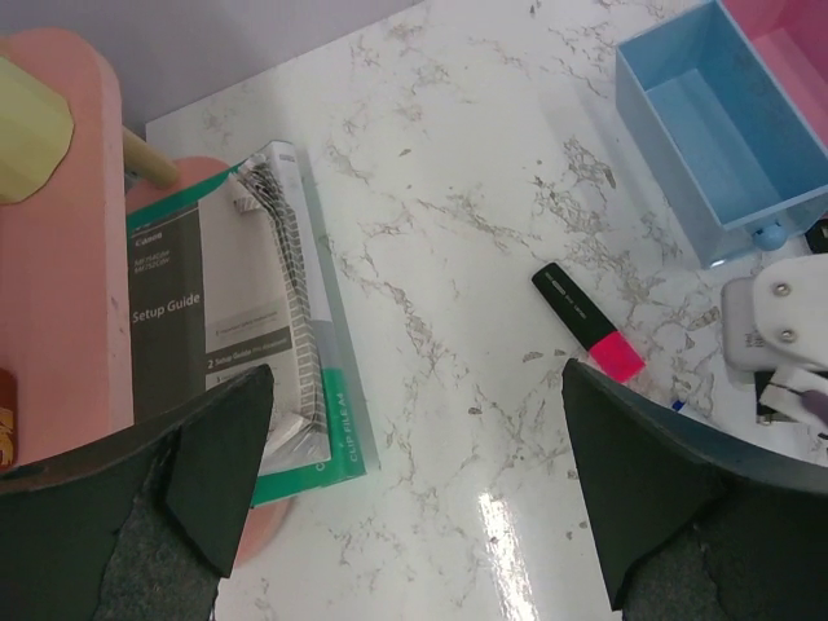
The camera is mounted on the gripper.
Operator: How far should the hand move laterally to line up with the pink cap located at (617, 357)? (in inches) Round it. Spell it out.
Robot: Right six inches.
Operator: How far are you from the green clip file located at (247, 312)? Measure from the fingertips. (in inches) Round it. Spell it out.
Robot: Twelve inches.
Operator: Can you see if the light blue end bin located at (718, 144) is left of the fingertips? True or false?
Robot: False.
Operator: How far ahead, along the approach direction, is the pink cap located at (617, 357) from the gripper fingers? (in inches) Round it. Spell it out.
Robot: Five inches.
